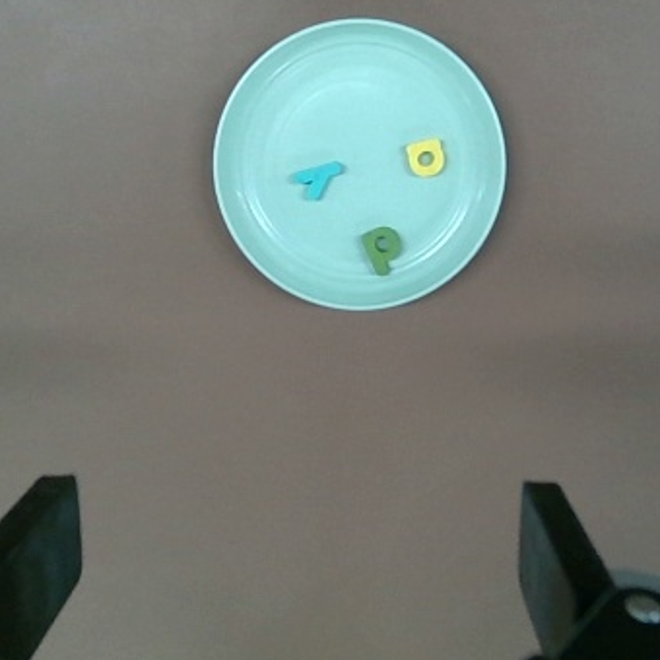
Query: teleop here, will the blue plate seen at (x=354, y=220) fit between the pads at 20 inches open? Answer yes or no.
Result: Yes.
